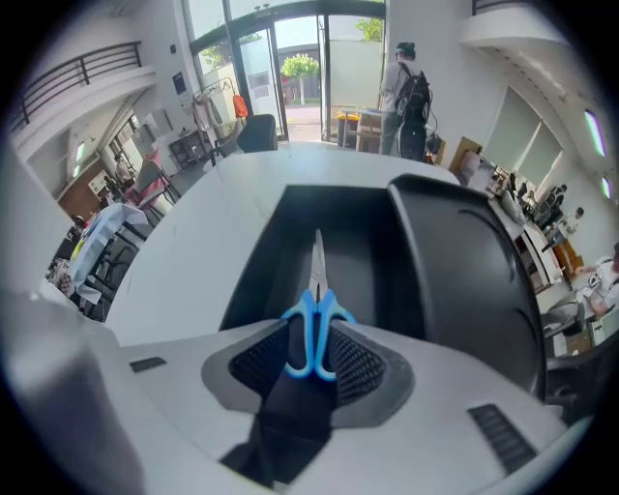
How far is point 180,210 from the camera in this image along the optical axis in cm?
24.2

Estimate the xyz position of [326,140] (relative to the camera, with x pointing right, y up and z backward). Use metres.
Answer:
(0.290, 2.225, -2.584)

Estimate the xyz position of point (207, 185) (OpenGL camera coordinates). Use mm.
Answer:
(-249, 153, -288)

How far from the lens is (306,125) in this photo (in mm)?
2441

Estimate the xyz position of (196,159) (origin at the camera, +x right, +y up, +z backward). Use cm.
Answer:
(-284.8, 223.1, -271.2)

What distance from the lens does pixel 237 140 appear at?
0.97 meters

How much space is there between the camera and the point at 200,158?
2.73 m

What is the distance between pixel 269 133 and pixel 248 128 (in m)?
0.24

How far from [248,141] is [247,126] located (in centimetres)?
12.3

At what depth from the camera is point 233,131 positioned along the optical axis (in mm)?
1134

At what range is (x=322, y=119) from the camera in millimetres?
2288

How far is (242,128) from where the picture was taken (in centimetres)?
115.7

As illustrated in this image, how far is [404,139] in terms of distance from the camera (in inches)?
46.95

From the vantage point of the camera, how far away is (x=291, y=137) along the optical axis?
2674 millimetres
